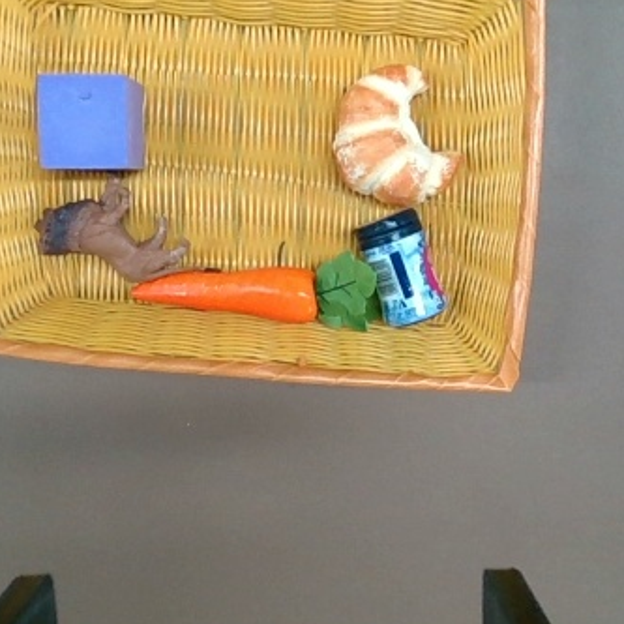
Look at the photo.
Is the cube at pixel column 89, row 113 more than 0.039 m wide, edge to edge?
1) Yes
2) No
1) Yes
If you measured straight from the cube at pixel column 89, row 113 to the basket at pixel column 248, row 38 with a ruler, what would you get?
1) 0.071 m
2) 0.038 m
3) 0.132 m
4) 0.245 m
3) 0.132 m
